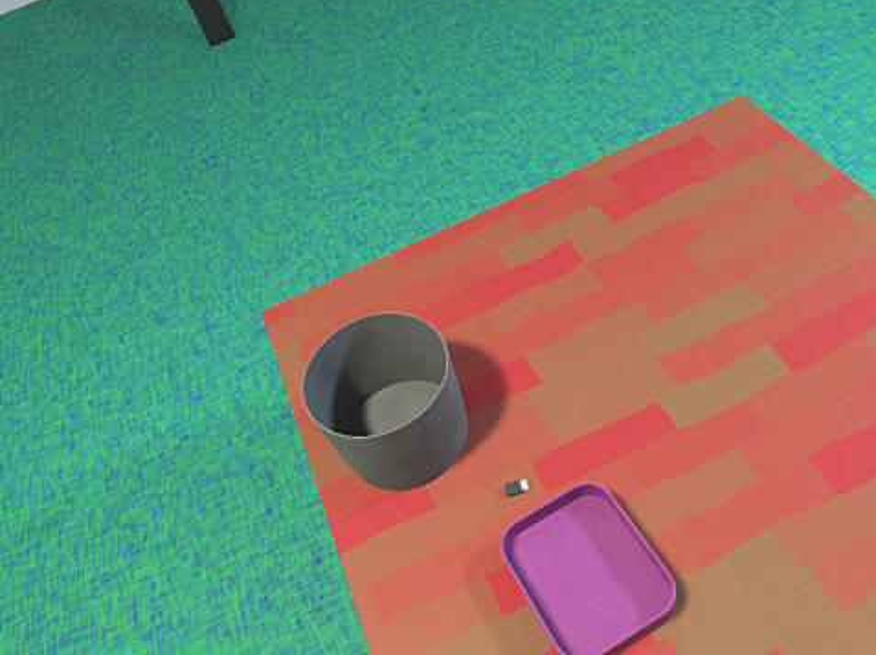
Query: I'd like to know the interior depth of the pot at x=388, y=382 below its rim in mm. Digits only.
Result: 161
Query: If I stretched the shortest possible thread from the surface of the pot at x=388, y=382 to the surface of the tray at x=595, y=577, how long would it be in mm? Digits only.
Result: 139
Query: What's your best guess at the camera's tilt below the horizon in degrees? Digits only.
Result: 49
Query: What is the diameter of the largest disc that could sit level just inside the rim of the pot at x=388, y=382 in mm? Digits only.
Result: 202
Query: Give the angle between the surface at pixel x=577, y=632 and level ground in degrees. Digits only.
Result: 0
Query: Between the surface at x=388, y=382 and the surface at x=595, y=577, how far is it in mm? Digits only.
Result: 440
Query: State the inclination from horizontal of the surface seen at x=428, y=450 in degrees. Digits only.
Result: 87
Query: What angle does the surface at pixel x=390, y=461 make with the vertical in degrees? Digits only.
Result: 3
